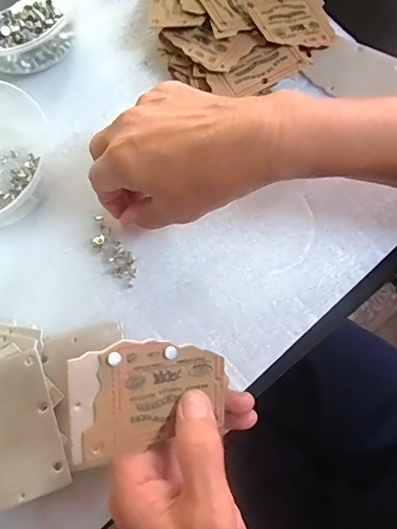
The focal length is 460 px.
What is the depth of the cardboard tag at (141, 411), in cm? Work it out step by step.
Opposite edges: (68, 417), (225, 370)
Actual size ≈ 8.6 cm
Apparent size = √((225 - 68)² + (417 - 370)²) = 164 px
Distance = focal length × actual size / apparent size = 460 × 8.6 / 164 = 24.1 cm
